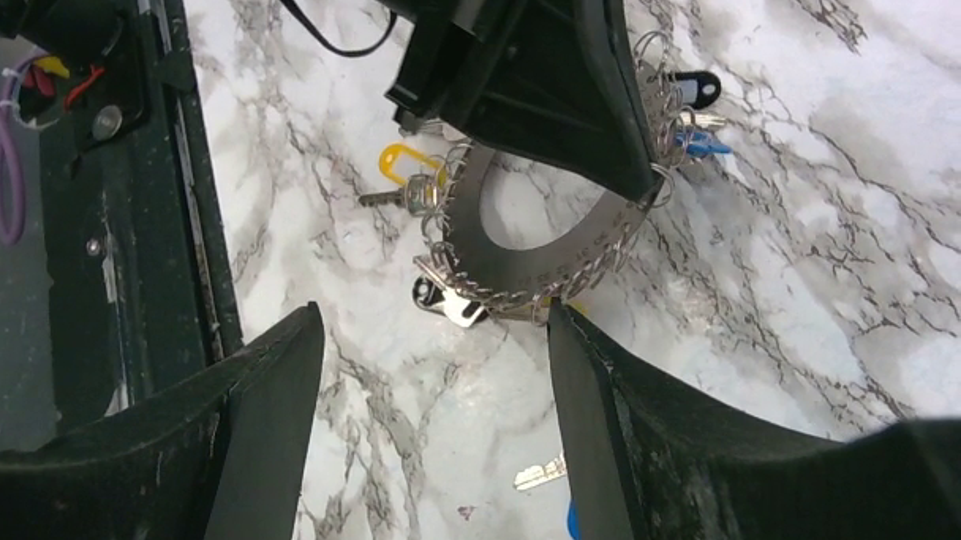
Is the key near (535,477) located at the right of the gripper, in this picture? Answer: yep
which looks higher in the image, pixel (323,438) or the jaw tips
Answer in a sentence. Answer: The jaw tips are higher in the image.
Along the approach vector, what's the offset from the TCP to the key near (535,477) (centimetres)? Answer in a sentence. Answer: Along the tool axis, the key near (535,477) sits beyond the tool tip by 2.3 centimetres.
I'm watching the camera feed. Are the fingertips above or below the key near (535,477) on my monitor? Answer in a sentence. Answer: In the camera image, the fingertips are above the key near (535,477).
